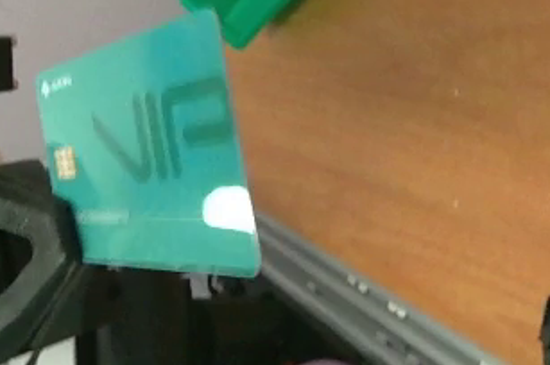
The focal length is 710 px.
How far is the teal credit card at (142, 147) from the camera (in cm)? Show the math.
Real size: about 5.3 cm
Endpoints: (123, 40), (165, 269)
Size in pixels = sqrt((165 - 123)^2 + (269 - 40)^2) = 233 px
Distance from the camera = focal length * real size / size in pixels = 710 * 5.3 / 233 = 16.2 cm
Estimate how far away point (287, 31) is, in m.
0.566
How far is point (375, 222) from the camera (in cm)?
44.0
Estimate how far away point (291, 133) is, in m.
0.546
